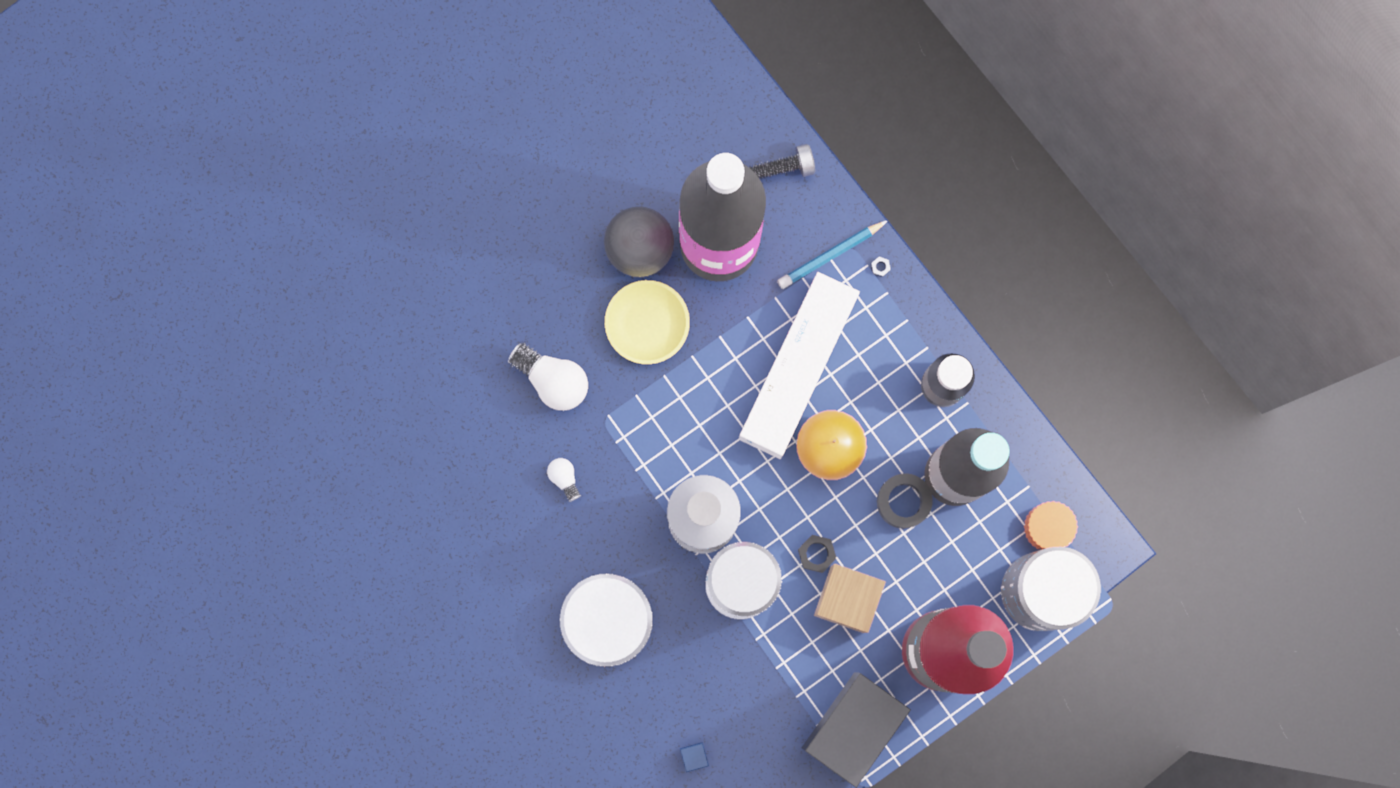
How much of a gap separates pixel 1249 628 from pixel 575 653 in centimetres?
105.4

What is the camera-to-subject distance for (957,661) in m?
1.75

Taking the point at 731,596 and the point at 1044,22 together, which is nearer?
the point at 731,596

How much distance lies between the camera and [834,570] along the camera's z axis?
1.95 meters

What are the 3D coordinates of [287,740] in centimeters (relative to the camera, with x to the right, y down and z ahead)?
(-38.6, 32.4, 197.1)

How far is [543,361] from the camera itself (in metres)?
1.98

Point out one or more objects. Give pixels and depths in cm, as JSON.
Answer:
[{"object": "bottle", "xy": [703, 514], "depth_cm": 186.4}, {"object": "cap", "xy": [1050, 525], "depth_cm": 197.6}]

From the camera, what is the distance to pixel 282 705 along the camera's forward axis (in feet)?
6.48

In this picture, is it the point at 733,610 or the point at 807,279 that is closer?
the point at 733,610

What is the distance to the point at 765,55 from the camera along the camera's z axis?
272.0cm

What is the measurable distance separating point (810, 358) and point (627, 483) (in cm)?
21.1

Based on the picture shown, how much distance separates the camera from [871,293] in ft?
6.65

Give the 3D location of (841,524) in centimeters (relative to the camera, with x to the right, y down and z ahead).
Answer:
(13.4, 12.4, 200.0)

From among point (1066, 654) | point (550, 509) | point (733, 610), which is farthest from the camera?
point (1066, 654)

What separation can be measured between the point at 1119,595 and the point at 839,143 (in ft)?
2.21

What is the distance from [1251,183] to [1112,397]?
1.742 feet

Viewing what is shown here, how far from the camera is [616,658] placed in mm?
1949

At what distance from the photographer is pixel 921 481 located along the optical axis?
1.99m
